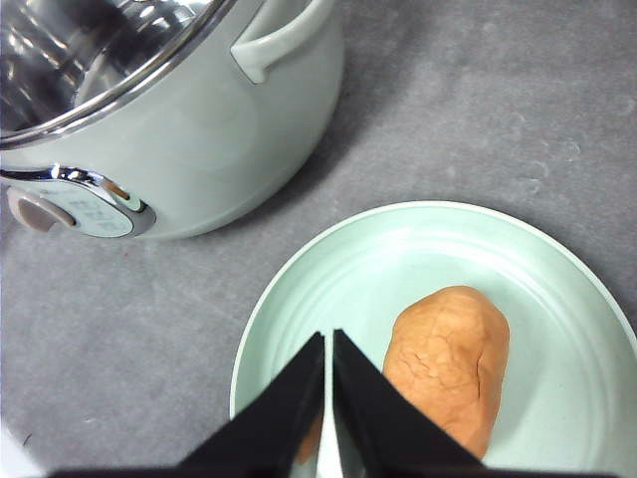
Could you estimate how far pixel (247, 123) is from the camera in centimetres? Format: JSON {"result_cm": 24.6}
Give the pixel coordinates of a potato. Format: JSON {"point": [448, 363]}
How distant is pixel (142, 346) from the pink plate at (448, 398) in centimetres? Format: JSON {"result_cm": null}
Quick one: depth of pixel (248, 241) in centimetres? Format: JSON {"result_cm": 31.7}
